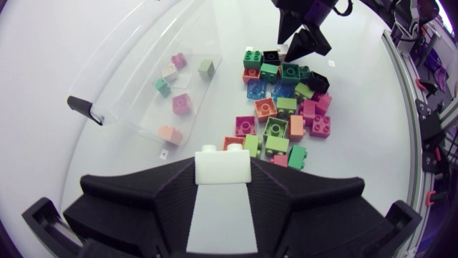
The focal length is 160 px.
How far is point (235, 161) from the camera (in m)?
0.092
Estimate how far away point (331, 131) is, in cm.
22.7
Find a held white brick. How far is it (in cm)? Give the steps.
Pixel: (222, 164)
Endpoints: (222, 150), (222, 183)
Span in pixels = 183 − 150 = 33 px
Physical span ≈ 2.0 cm
Depth = focal length × physical span / span in pixels = 160 × 2.0 / 33 = 9.7 cm
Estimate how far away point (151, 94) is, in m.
0.167
